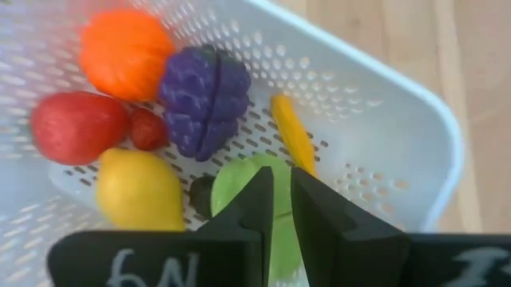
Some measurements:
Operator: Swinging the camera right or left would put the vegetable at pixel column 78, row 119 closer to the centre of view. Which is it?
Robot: left
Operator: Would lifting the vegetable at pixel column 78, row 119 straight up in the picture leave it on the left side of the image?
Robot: yes
